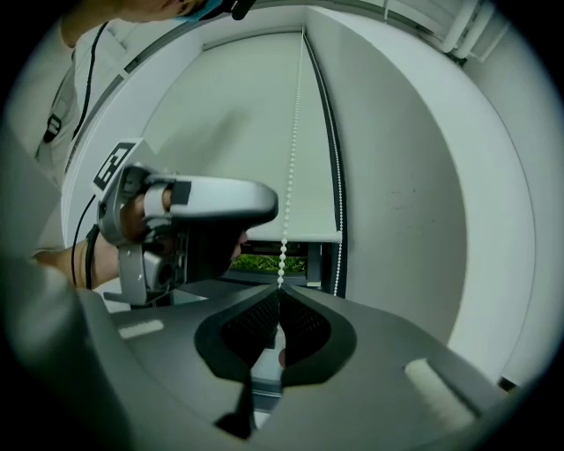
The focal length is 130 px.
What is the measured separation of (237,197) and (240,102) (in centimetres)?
37.0

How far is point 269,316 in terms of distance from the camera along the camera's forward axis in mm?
88

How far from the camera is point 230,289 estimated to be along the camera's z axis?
0.32 metres

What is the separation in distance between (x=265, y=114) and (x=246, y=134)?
0.249 feet

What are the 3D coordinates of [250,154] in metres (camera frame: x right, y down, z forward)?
(-0.067, -0.137, 0.250)

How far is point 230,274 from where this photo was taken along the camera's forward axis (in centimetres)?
31.6

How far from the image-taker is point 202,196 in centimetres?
8.4

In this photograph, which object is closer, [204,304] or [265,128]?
[204,304]

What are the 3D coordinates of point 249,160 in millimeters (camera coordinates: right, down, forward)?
(-67, -122, 248)

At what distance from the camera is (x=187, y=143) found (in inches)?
10.58

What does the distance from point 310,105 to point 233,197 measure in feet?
1.12

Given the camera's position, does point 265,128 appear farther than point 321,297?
Yes

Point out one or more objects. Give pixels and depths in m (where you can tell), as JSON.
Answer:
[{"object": "chain", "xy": [292, 158]}, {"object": "blind", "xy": [264, 158], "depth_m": 0.247}]

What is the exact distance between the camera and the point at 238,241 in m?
0.13

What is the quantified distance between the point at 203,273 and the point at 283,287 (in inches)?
3.28

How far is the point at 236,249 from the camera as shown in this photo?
0.13 metres

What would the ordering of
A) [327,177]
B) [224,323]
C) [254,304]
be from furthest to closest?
[327,177]
[254,304]
[224,323]

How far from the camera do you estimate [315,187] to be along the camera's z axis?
24.7 cm
